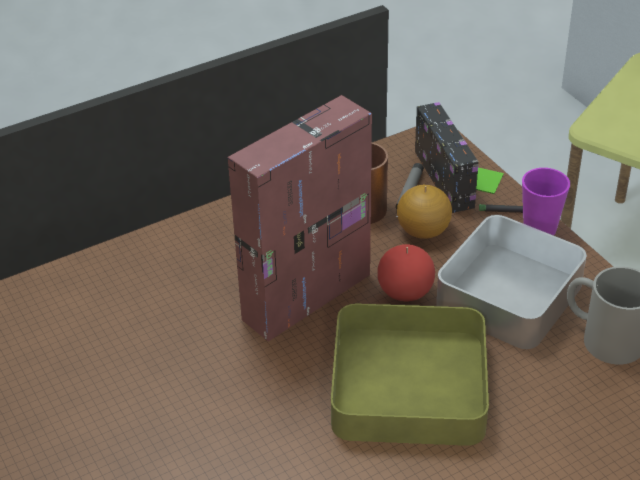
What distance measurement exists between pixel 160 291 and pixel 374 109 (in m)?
0.673

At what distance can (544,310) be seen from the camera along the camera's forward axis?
165.7 cm

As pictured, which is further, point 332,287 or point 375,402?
point 332,287

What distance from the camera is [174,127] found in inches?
81.10

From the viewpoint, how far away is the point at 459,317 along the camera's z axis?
1.687 metres

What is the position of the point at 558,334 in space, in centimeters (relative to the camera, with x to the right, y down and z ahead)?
(33.0, 13.1, 170.4)

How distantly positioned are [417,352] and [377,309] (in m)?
0.080

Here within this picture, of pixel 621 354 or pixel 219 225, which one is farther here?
pixel 219 225

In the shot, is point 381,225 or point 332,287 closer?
point 332,287

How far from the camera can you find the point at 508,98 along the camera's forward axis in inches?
144.58

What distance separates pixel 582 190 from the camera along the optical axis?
334.1 cm

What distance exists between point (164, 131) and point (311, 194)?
52.6cm

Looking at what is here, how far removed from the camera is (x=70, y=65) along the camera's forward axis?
3.851 meters

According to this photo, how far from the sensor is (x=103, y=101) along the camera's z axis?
1961 mm

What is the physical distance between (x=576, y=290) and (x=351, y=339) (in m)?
0.332

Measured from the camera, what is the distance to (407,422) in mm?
1539

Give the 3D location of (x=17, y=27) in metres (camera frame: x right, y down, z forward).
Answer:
(-0.988, -0.694, 4.027)
